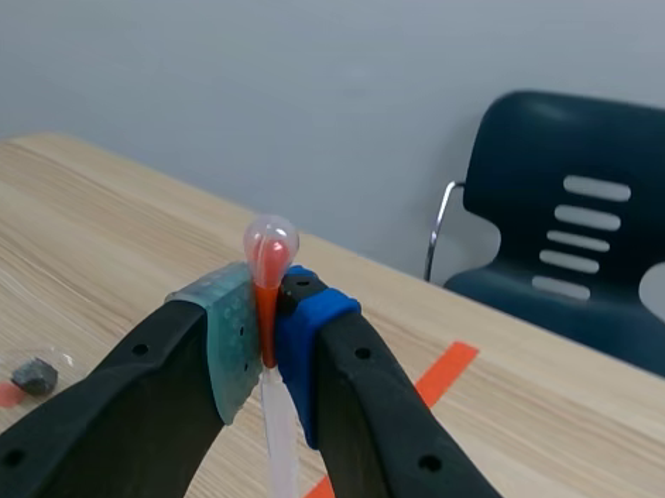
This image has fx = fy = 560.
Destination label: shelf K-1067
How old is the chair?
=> Can't tell from the photo.
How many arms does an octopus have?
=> Eight arms
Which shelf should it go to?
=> Shelf K-1067
If you measured straight from the dropper near x=271, y=243 to the spot at pixel x=532, y=246 with a ruler, what would you get in inches? Leave out the unit.
=> 39.9
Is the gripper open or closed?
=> The gripper is closed around a thin item with a clear, rounded tip.
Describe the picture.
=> A black gripper with teal and blue pads on its fingers holds a slim item with a clear bulb-shaped tip and an orange part above a light wood table, with a dark chair by a pale wall behind.
